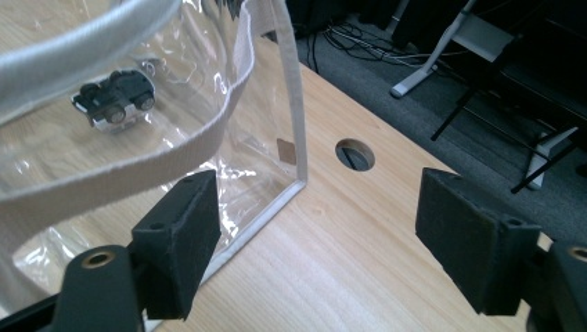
Would taping a card over the right half of the image leave the toy car mostly uncovered?
yes
Suppose the picture is rotated 270 degrees clockwise. Is the toy car then in the top or bottom half?
bottom
